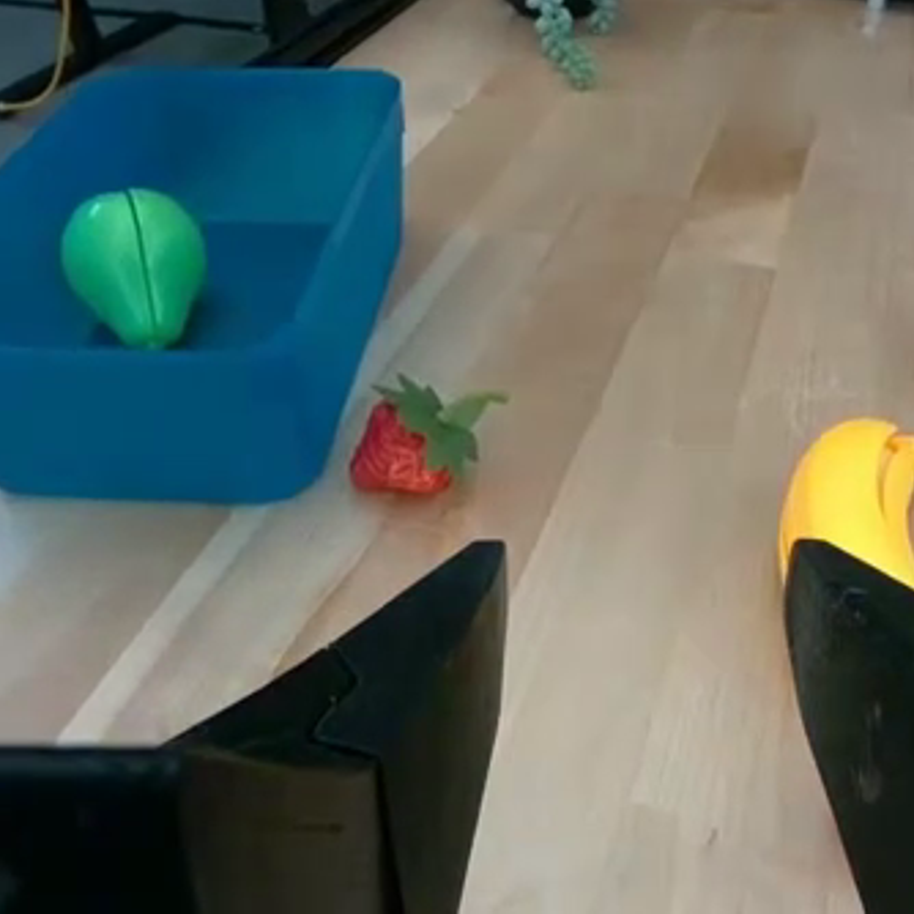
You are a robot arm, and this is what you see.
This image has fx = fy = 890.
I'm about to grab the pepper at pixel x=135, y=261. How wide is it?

5.1cm

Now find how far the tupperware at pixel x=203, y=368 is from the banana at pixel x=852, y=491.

17.3cm

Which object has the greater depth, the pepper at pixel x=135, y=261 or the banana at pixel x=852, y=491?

the pepper

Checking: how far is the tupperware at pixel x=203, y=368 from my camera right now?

22.7cm

